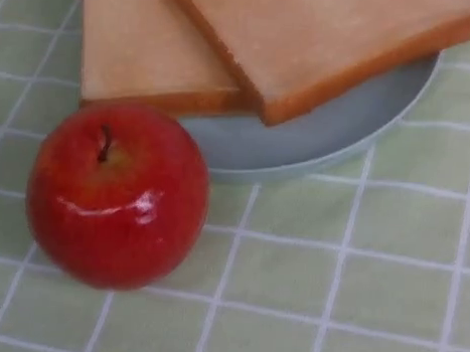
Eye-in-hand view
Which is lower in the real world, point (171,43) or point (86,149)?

point (171,43)

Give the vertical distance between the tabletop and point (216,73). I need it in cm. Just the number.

2.8

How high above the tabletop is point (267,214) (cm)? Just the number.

0.0

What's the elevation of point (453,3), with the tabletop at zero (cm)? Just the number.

3.9

